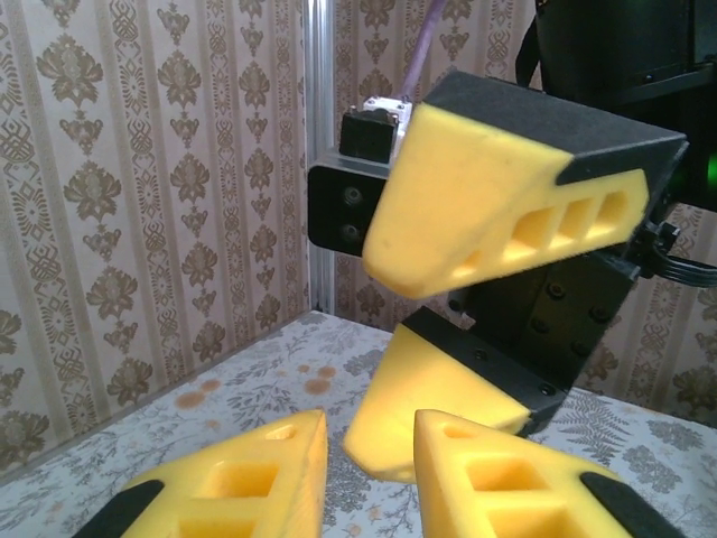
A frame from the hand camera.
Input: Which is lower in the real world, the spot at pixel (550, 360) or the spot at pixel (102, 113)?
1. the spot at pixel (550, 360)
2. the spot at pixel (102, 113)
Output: 1
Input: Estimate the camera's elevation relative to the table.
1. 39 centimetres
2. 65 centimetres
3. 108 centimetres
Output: 1
